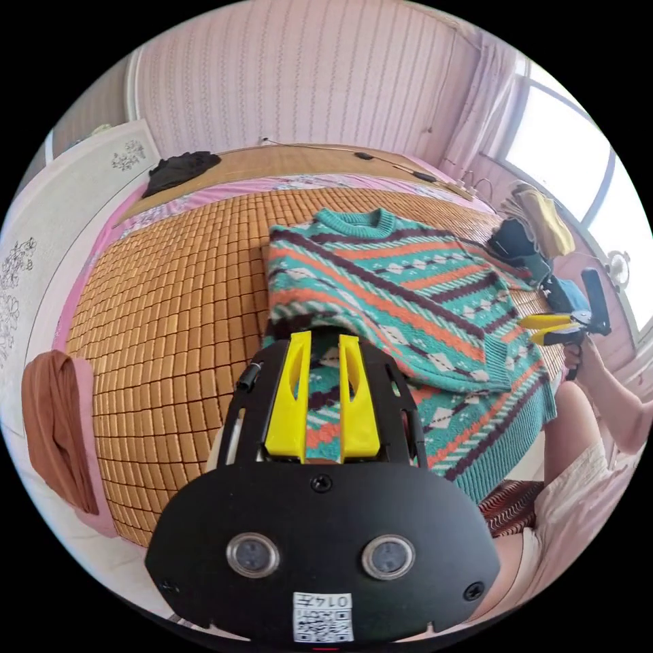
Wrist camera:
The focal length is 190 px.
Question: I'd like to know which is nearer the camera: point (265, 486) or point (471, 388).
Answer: point (265, 486)

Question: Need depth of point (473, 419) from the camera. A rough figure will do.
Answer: 9 inches

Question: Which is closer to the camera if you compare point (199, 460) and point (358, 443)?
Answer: point (358, 443)

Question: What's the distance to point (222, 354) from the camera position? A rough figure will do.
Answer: 9 inches

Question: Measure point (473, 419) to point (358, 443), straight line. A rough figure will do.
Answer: 11 inches

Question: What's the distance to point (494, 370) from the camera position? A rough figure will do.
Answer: 10 inches

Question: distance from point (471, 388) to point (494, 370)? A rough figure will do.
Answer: 3 inches

